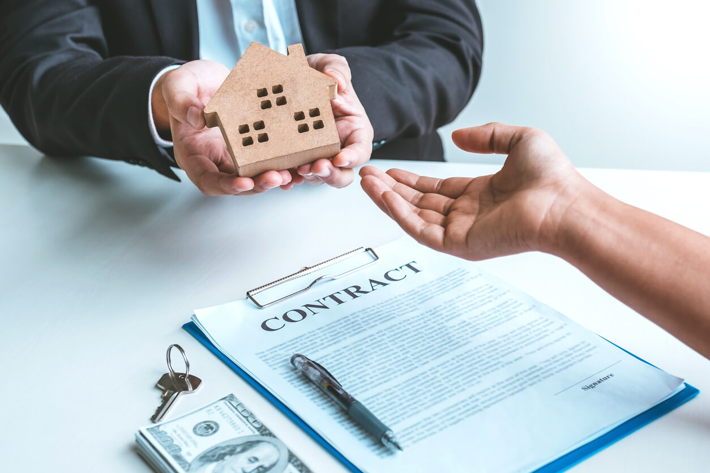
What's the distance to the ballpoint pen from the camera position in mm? Approx. 680 mm
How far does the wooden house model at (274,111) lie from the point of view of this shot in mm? Approx. 822 mm
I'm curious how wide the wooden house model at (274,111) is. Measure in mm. Approx. 122 mm
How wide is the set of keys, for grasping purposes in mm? Approx. 32 mm
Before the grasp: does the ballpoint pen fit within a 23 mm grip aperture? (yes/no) Yes
